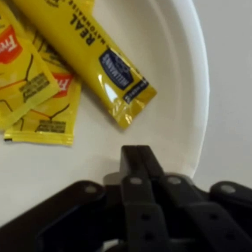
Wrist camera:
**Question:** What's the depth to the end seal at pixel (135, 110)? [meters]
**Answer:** 0.180 m

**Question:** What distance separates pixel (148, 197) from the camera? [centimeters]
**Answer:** 11.6 cm

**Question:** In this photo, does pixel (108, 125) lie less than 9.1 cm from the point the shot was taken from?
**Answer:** no

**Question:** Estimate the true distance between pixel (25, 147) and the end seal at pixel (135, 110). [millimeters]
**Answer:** 63 mm

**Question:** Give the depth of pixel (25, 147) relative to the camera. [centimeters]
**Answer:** 16.8 cm

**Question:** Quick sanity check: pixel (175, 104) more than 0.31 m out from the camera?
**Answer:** no

